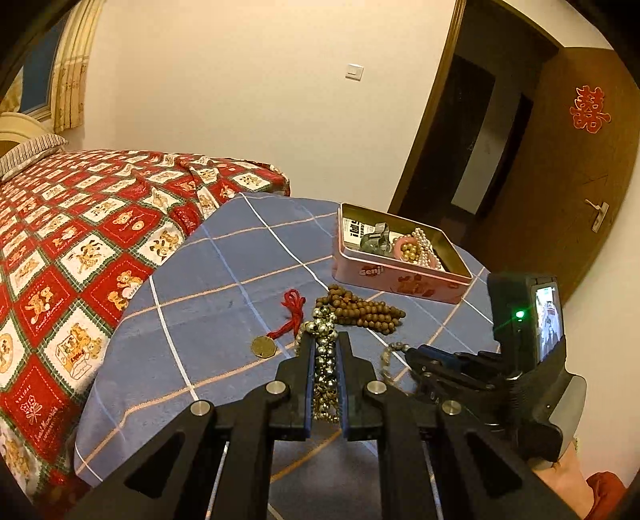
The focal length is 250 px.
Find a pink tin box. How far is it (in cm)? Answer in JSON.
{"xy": [356, 268], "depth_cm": 29.2}
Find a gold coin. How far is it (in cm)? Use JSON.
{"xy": [263, 345], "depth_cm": 21.0}
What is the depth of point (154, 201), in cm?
33.7
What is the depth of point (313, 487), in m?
0.121
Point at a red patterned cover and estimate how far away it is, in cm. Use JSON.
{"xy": [134, 215], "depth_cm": 29.6}
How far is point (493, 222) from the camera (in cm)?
148.0
